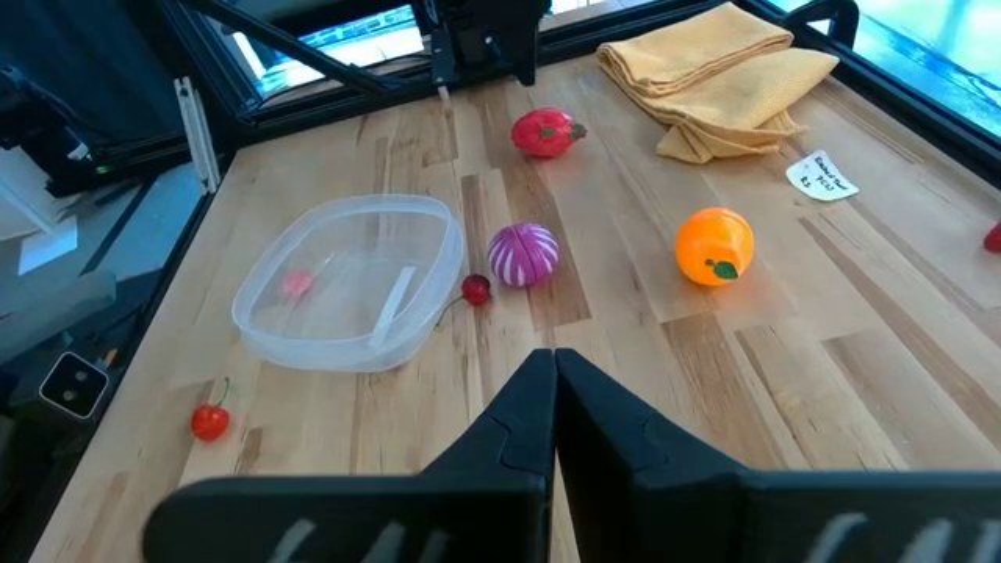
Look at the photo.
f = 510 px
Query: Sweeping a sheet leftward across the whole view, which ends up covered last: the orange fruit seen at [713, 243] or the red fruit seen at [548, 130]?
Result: The red fruit.
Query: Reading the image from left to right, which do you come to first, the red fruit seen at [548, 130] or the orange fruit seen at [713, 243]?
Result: The red fruit.
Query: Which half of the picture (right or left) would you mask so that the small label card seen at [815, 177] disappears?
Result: Right.
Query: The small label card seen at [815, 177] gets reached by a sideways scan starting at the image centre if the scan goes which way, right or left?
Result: Right.
